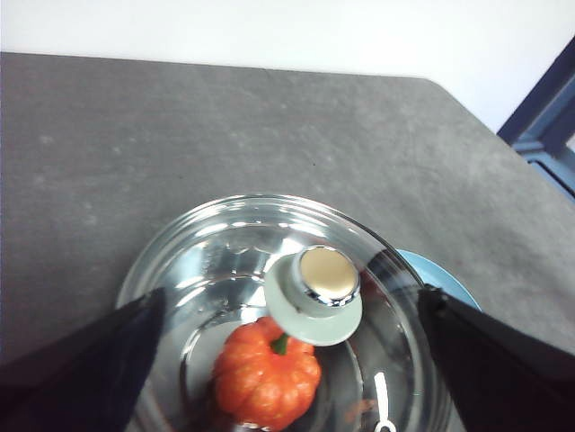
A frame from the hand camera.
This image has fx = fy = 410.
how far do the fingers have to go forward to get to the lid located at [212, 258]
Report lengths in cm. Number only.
19.8
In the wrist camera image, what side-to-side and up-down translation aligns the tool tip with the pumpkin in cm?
left 2.0 / down 13.4
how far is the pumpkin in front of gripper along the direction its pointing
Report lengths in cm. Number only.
12.1
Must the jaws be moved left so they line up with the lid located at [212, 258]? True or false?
true
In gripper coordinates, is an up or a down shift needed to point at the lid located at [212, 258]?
down
